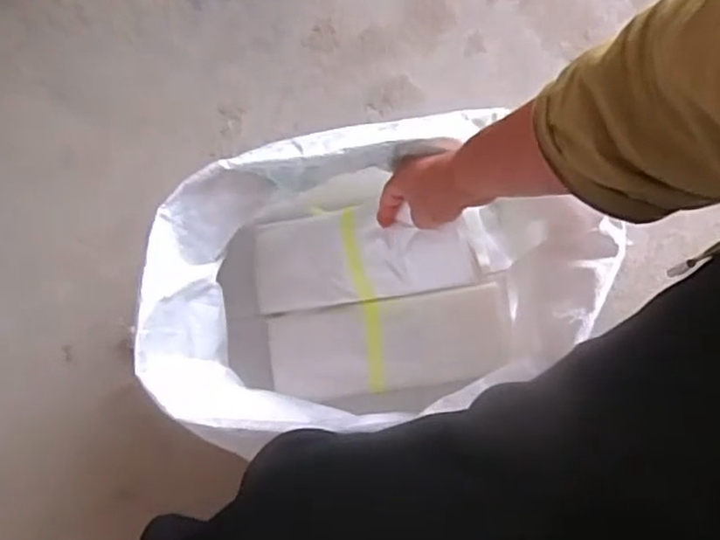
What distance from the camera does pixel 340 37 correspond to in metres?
0.905

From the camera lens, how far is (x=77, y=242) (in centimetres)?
85.2

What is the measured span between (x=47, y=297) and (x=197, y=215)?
34.2cm

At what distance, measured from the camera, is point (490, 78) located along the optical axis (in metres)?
0.889

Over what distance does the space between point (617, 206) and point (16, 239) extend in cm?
71.3

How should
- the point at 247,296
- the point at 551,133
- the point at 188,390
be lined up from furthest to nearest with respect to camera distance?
the point at 247,296, the point at 188,390, the point at 551,133

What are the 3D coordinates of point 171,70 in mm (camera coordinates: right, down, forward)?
(-242, -257, 893)

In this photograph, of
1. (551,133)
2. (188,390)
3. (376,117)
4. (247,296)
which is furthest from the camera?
(376,117)

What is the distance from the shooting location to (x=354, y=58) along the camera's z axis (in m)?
0.897

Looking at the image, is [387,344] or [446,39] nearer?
[387,344]

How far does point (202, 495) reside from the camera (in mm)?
781

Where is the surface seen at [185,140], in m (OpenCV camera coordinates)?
(-0.219, -0.163, 0.871)

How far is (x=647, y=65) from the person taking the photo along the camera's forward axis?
36.7cm

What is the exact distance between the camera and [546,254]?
635mm

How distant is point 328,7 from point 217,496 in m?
0.626

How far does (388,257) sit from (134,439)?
0.360m

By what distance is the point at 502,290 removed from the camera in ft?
2.659

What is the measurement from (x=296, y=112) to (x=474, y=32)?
258 millimetres

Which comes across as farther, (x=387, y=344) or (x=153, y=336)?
(x=387, y=344)

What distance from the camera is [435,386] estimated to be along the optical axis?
793 mm

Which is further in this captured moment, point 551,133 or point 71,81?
point 71,81

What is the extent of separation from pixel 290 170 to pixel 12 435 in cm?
46.9

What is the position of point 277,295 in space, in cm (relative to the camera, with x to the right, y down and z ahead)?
(-9.3, 2.9, 78.4)
